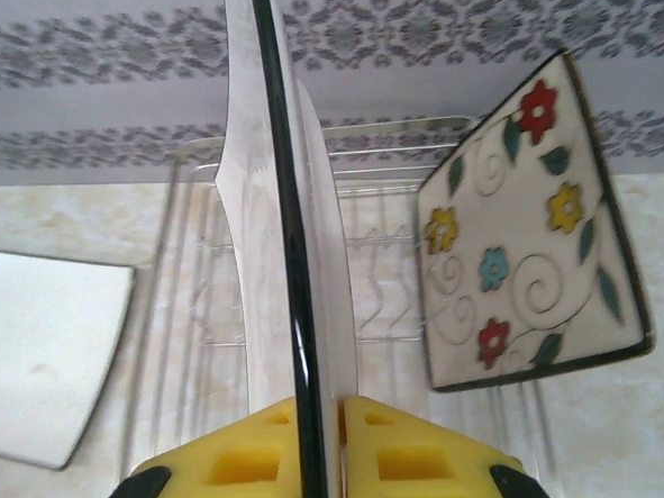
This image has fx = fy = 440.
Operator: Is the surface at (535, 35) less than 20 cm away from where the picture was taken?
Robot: no
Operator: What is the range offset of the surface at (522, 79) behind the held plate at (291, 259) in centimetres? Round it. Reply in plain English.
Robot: The surface at (522, 79) is more remote from the camera than the held plate at (291, 259) by 31 cm.
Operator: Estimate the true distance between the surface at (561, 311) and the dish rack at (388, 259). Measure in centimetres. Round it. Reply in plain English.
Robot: The Euclidean distance from the surface at (561, 311) to the dish rack at (388, 259) measures 23 cm.
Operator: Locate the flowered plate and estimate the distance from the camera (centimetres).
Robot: (528, 236), 32 cm
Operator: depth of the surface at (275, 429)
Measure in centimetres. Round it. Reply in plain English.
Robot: The camera depth at the surface at (275, 429) is 7 cm.
